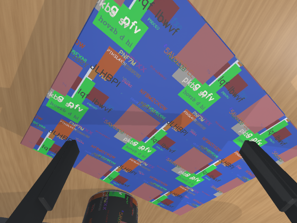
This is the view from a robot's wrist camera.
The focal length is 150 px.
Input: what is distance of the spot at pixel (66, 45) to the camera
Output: around 10.9cm
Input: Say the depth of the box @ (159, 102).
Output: around 10.7cm
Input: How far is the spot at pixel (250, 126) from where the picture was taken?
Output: around 12.1cm
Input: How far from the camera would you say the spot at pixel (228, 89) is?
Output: around 10.4cm
